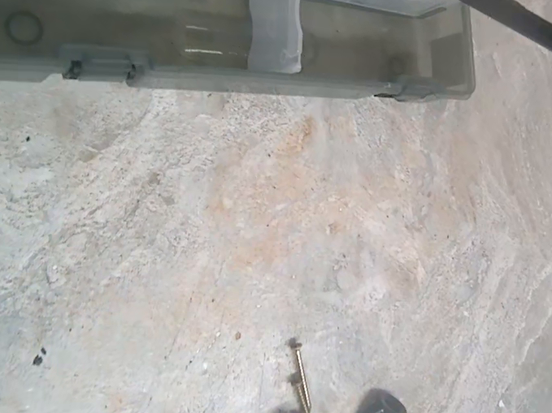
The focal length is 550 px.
For this image, determine the depth of pixel (230, 152). (Unit: mm)
=> 318 millimetres
From the camera, how far is pixel (378, 113) in mm?
=> 380 millimetres
When you look at this picture and think about how far things are from the camera, which would you say is nearer, pixel (412, 295) or pixel (140, 94)?
=> pixel (140, 94)
